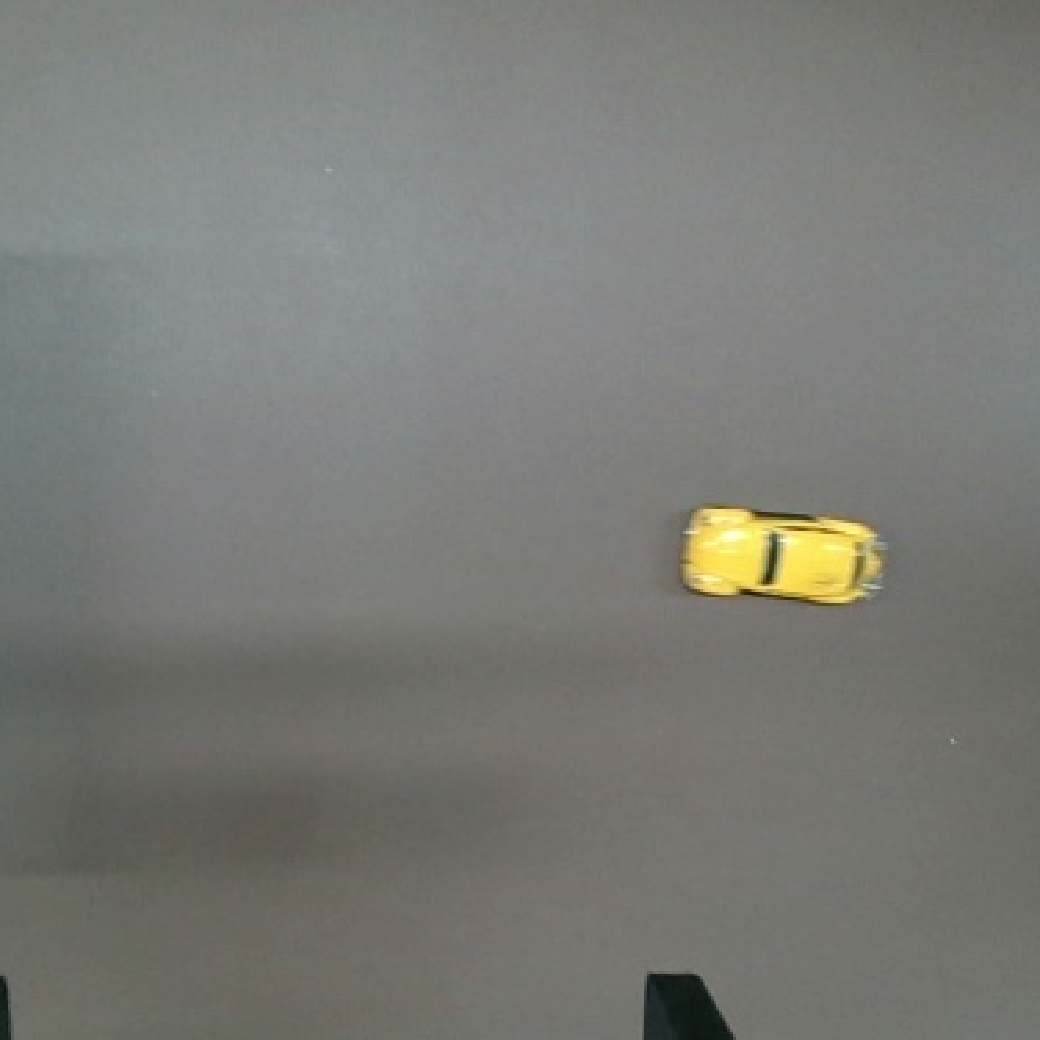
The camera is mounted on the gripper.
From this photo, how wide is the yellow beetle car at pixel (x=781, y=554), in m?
0.043 m
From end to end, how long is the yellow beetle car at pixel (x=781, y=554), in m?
0.104 m
